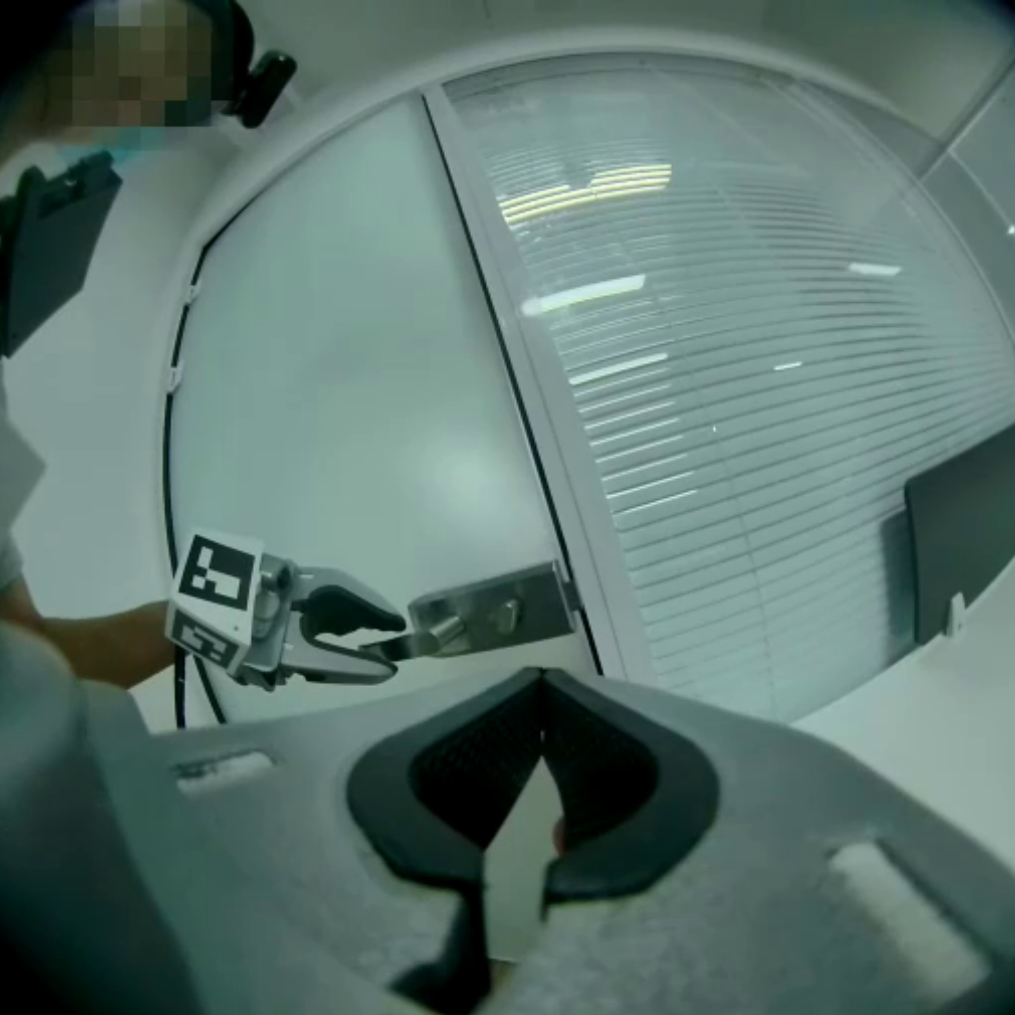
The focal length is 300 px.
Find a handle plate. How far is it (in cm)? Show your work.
Location: (493, 601)
Edge pixels: (456, 588), (473, 655)
Size in the image = √((473 - 456)² + (655 - 588)²) = 69 px
Physical size ≈ 6.8 cm
Depth = focal length · physical size / size in the image = 300 · 6.8 / 69 = 29.6 cm
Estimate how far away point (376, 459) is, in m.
0.363
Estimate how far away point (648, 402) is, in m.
0.321
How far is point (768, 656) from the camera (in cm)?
30.2
